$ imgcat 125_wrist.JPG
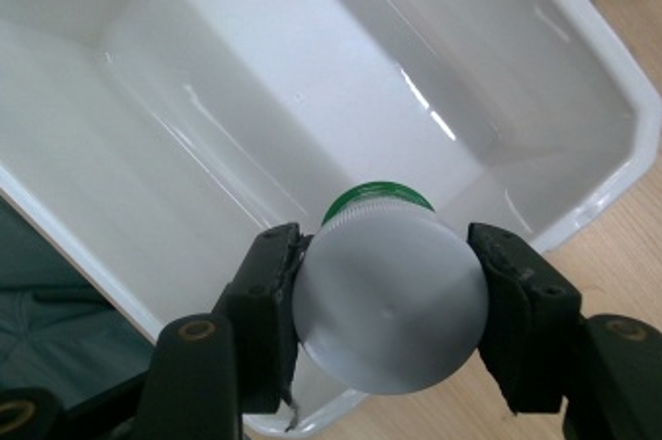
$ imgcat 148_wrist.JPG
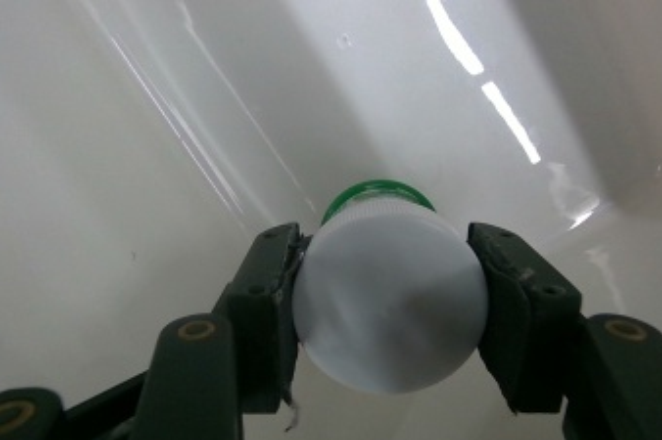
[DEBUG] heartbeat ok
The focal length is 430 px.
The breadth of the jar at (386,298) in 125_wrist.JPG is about 39 millimetres.
